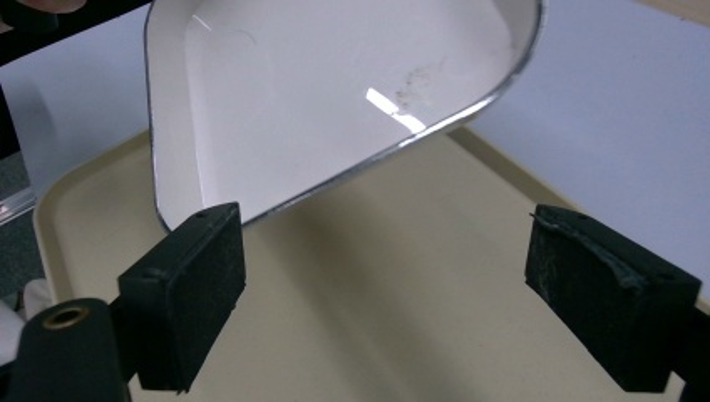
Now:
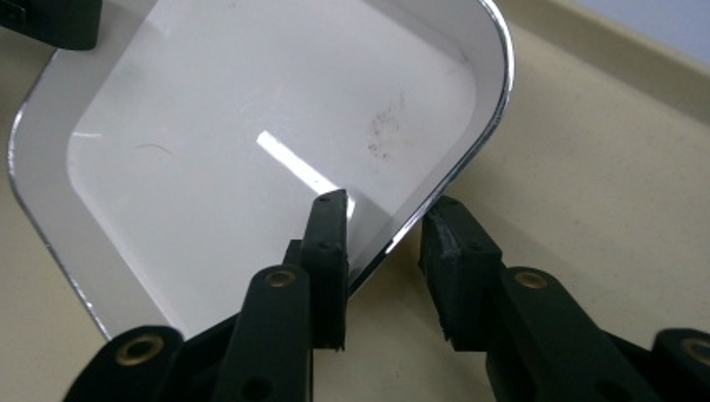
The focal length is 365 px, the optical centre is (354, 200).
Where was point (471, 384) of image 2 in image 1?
out of view
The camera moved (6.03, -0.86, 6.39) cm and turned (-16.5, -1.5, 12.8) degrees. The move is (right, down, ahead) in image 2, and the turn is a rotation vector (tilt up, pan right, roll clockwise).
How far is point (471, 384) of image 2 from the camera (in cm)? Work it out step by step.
Same point in image 1: out of view, so can't triangulate
Depth ≈ 10.8 cm
